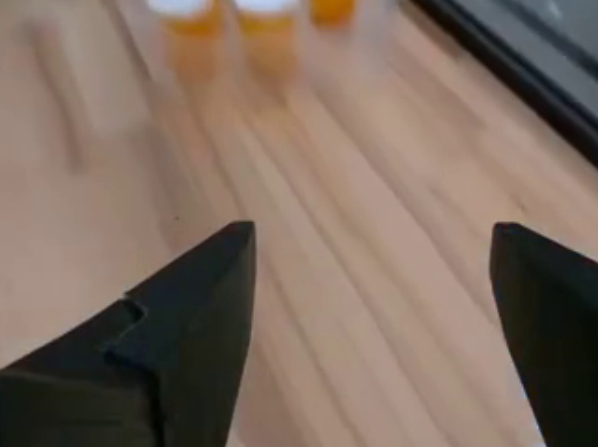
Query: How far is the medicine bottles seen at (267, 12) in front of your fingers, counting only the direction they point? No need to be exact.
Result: 0.34 metres
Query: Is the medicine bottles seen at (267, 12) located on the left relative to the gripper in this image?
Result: yes
